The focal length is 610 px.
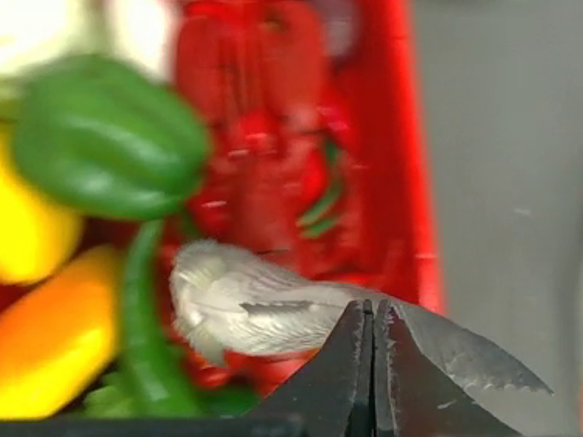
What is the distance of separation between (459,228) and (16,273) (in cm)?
30.9

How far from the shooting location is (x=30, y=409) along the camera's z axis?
33.6cm

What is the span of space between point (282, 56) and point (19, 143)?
14.6 centimetres

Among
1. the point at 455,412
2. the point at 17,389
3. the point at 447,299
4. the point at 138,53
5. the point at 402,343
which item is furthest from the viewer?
the point at 447,299

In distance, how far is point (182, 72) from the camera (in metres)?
0.364

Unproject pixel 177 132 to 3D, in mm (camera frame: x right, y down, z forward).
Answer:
(-57, -43, 318)

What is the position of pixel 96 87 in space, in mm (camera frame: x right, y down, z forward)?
(-93, -63, 310)

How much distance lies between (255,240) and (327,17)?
0.170m

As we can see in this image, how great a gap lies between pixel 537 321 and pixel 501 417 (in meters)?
0.084

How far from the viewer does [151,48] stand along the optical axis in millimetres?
374

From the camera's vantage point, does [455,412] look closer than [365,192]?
Yes

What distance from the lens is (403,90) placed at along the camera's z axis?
39.0 centimetres

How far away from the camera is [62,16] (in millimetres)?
338

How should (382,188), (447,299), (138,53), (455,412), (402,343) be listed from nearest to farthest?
1. (455,412)
2. (402,343)
3. (138,53)
4. (382,188)
5. (447,299)

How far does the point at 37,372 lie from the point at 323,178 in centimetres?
19.4

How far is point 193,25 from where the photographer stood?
14.79 inches

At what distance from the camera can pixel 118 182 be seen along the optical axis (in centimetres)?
31.5

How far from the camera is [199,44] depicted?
36.9 centimetres

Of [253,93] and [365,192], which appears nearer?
[253,93]

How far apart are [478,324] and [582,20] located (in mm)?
292

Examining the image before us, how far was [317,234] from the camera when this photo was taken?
360 millimetres

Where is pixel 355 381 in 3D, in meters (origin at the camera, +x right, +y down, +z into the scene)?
(0.010, 0.025, 0.092)

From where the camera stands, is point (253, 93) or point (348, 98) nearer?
point (253, 93)
